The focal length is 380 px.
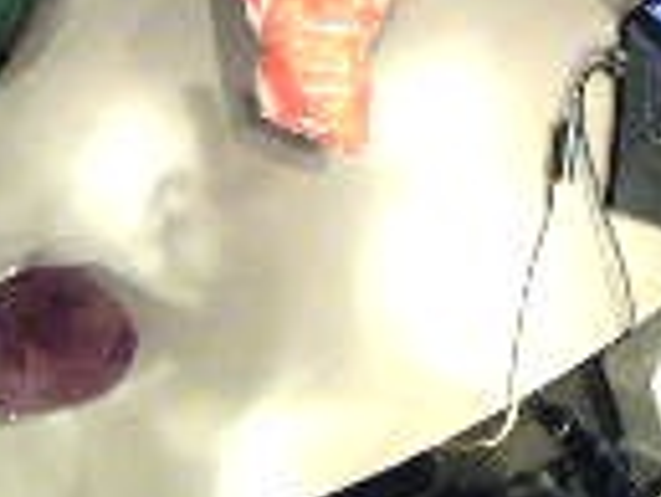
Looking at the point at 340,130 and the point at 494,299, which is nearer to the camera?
the point at 340,130

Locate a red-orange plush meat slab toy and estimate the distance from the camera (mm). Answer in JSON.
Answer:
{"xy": [320, 28], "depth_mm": 205}

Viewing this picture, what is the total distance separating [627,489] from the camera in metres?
0.63

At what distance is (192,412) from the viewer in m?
0.28

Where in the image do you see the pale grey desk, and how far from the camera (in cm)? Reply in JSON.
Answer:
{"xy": [335, 325], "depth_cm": 29.9}

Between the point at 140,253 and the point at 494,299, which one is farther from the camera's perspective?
the point at 494,299

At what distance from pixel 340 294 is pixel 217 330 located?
9.5 centimetres

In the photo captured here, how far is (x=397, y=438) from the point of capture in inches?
12.49

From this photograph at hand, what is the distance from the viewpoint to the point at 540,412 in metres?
1.00

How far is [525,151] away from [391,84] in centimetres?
14.3

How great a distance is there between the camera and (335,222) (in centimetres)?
29.3

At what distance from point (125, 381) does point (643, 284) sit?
1.812 ft

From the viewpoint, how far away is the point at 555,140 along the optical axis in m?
0.33

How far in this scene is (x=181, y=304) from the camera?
10.84 inches

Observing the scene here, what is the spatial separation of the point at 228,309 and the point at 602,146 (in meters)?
0.40

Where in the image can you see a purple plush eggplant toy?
(43, 340)

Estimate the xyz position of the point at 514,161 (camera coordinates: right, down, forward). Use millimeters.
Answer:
(167, -82, 321)

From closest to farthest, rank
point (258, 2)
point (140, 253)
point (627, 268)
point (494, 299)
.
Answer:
point (258, 2) → point (140, 253) → point (494, 299) → point (627, 268)

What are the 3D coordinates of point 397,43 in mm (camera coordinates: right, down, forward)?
(48, -168, 291)

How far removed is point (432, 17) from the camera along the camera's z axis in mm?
294
